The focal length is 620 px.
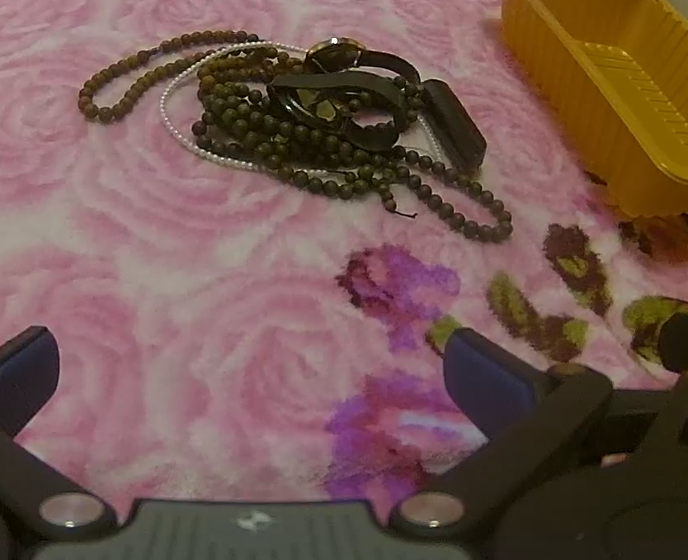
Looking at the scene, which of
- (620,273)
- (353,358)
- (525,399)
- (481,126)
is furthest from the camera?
(481,126)

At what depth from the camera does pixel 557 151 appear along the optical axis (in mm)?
395

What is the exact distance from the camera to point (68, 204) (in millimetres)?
254

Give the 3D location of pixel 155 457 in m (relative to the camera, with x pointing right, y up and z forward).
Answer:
(-0.063, -0.063, 0.200)

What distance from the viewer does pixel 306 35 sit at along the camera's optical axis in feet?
1.303

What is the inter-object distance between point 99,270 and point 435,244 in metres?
0.162

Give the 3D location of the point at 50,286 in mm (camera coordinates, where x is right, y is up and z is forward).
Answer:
(-116, -5, 226)

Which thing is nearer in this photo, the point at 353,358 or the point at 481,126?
the point at 353,358

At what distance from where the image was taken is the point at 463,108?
36.9cm

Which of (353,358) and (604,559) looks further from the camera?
(353,358)

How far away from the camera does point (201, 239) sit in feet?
0.871

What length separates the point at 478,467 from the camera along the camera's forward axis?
7.5cm

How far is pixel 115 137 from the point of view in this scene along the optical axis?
289 mm

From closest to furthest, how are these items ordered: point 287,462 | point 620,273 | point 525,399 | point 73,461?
1. point 525,399
2. point 73,461
3. point 287,462
4. point 620,273

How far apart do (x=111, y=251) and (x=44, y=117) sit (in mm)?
97

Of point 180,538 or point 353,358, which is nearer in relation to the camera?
point 180,538

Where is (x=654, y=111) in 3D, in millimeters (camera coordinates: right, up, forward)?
(275, 133, 472)

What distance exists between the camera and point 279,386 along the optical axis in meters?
0.234

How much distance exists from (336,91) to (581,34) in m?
0.320

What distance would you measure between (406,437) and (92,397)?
0.386ft

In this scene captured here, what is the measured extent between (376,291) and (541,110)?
231mm

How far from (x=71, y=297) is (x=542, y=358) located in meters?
0.210

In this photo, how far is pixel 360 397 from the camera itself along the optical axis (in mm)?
241
